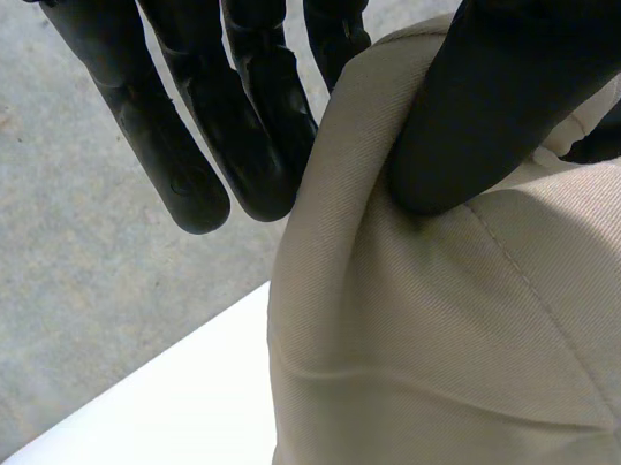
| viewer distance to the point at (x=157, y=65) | 664 mm |
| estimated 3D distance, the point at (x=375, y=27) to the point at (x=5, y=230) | 659 mm |
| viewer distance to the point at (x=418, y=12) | 801 mm |
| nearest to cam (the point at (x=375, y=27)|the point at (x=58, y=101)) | the point at (x=58, y=101) |
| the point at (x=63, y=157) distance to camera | 638 mm |
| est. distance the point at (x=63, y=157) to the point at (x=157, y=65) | 188 mm |
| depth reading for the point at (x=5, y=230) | 629 mm |
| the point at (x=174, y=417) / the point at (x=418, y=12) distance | 767 mm |
